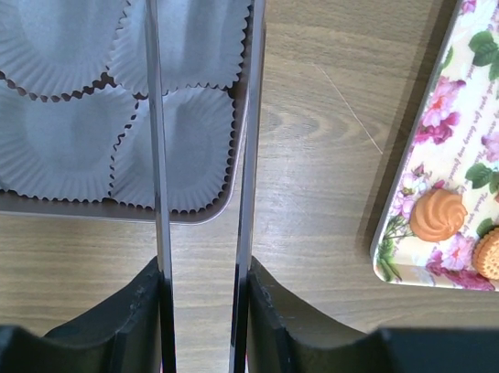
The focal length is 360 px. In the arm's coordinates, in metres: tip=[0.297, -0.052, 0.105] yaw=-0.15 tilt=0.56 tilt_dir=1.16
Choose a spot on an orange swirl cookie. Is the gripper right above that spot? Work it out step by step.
Orange swirl cookie: pixel (439, 214)
Where the gripper would land: (193, 230)
Error right in the picture ≈ 0.182 m
Error up in the picture ≈ -0.016 m (measured parallel to the ground, though from here the point appears above the landing spot)
Picture right, in the arm's axes = (cos(yaw), sin(yaw)) = (cos(-0.15), sin(-0.15)) = (0.989, -0.149)
Picture up, in the arm's axes = (-sin(yaw), cos(yaw)) = (0.149, 0.989)
Move = error right * picture right + error up * picture up = 0.182 * (0.989, -0.149) + (-0.016) * (0.149, 0.989) = (0.178, -0.043) m
Goal = tip + move = (0.297, -0.052) + (0.178, -0.043) = (0.475, -0.095) m
Length of the move = sqrt(0.178^2 + (-0.043)^2) = 0.183 m
Lined up (within 0.02 m)? 0.183 >= 0.02, so no
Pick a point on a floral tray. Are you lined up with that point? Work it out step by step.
Floral tray: pixel (453, 145)
Where the gripper would land: (193, 230)
Error right in the picture ≈ 0.192 m
Error up in the picture ≈ 0.032 m
Picture right, in the arm's axes = (cos(yaw), sin(yaw)) = (cos(-0.15), sin(-0.15)) = (0.989, -0.149)
Picture up, in the arm's axes = (-sin(yaw), cos(yaw)) = (0.149, 0.989)
Move = error right * picture right + error up * picture up = 0.192 * (0.989, -0.149) + 0.032 * (0.149, 0.989) = (0.195, 0.003) m
Goal = tip + move = (0.297, -0.052) + (0.195, 0.003) = (0.492, -0.049) m
Length of the move = sqrt(0.195^2 + 0.003^2) = 0.195 m
Lined up (within 0.02 m)? 0.195 >= 0.02, so no
